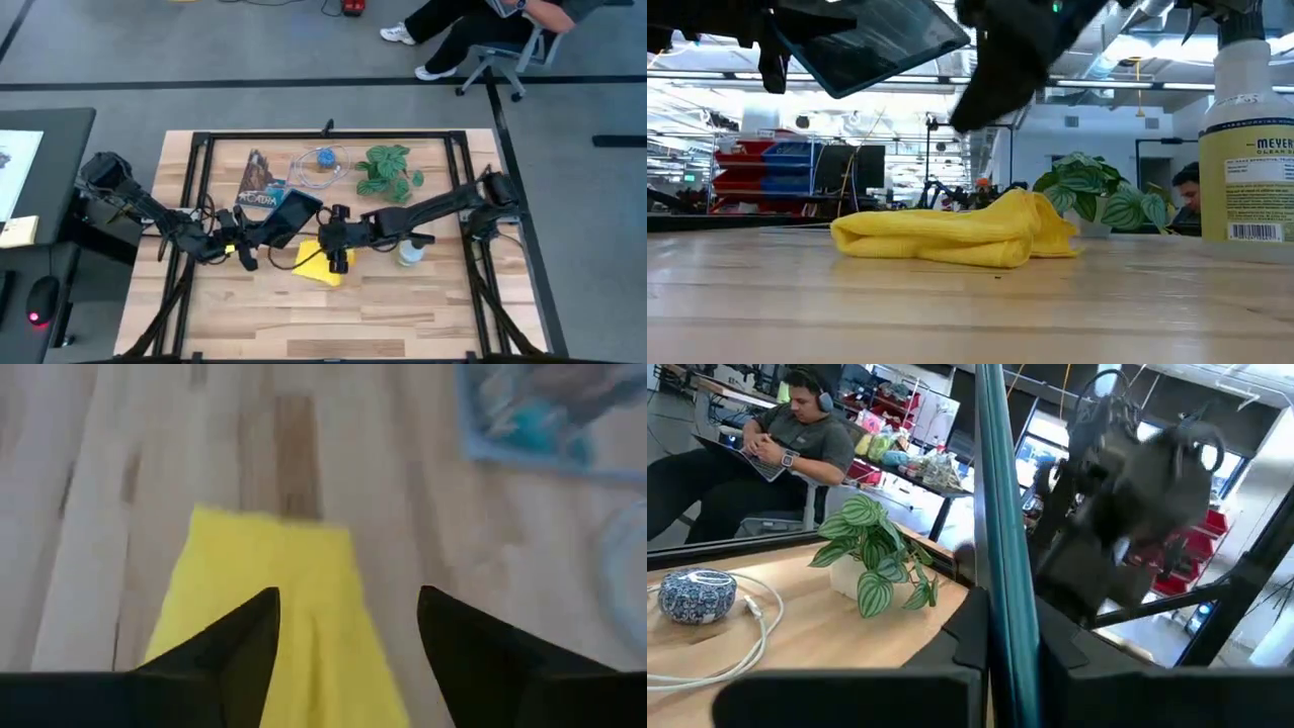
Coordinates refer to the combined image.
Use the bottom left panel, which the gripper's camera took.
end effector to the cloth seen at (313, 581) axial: 10 cm
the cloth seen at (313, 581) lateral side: left
